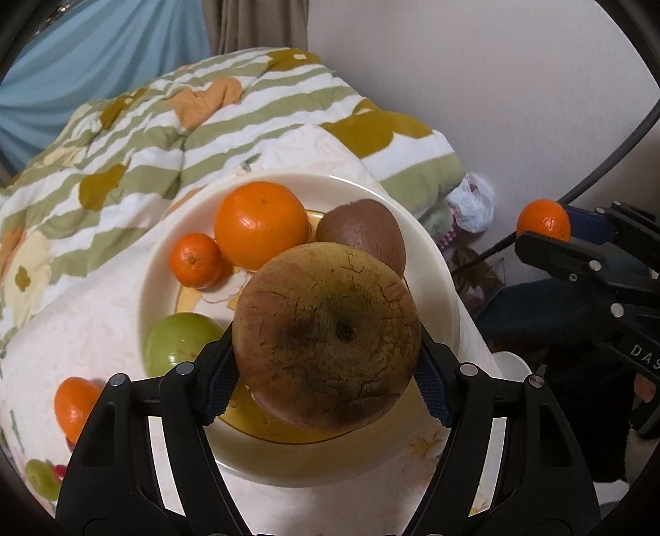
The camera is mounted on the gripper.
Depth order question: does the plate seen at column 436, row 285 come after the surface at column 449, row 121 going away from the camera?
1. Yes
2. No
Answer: 2. No
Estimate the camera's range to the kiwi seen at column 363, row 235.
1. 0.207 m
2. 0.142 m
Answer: 2. 0.142 m
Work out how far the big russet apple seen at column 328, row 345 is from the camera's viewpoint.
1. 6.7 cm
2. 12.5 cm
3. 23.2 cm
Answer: 1. 6.7 cm
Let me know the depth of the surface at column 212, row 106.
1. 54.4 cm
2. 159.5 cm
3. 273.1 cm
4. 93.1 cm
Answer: 1. 54.4 cm
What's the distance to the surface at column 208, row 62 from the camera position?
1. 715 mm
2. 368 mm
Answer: 1. 715 mm
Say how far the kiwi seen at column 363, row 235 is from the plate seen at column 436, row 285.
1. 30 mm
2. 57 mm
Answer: 2. 57 mm
